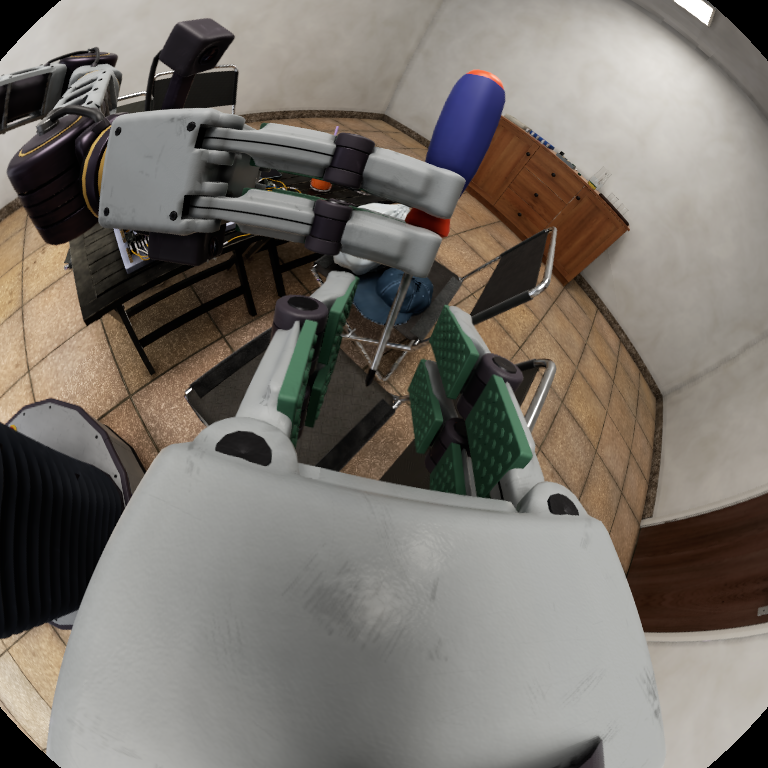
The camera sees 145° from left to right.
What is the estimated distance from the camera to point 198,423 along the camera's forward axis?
0.822m

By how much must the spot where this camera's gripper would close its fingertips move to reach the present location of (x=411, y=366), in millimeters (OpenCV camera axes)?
(110, -58, 1081)

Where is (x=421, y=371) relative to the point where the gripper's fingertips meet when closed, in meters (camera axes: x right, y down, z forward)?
(0.017, 0.006, 0.016)

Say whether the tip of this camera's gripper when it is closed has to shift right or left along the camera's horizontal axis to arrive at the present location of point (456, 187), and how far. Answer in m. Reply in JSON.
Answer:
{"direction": "right", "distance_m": 0.030}

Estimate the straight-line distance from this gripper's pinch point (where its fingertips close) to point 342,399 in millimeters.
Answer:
605

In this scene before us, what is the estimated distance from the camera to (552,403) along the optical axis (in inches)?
57.74

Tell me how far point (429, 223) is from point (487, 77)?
3.37 inches

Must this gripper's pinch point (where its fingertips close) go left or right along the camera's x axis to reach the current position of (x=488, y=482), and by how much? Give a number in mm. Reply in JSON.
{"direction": "right", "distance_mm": 25}

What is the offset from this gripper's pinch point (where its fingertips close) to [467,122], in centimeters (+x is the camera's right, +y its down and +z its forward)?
(3.7, -10.5, -3.3)

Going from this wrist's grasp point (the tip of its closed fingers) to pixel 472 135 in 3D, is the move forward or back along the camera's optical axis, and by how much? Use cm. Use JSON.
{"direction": "back", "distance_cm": 2.9}

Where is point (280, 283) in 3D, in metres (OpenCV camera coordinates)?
(-0.397, -0.386, 1.071)

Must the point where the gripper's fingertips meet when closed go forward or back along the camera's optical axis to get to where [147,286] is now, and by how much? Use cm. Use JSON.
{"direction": "forward", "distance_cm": 36.5}

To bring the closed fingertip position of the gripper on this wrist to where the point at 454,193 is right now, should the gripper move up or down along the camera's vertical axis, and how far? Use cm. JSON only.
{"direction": "up", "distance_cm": 6.9}

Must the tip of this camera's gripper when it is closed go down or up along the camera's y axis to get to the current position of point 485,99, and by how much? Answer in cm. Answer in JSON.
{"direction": "up", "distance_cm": 11.7}

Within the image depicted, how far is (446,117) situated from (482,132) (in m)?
0.018

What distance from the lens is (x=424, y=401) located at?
0.423ft

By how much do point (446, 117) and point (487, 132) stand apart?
0.066 ft

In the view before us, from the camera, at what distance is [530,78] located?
1.439 meters

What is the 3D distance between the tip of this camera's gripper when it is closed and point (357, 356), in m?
1.017

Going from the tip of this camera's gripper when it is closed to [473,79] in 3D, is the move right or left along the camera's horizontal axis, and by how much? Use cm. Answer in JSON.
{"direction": "right", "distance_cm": 4.1}
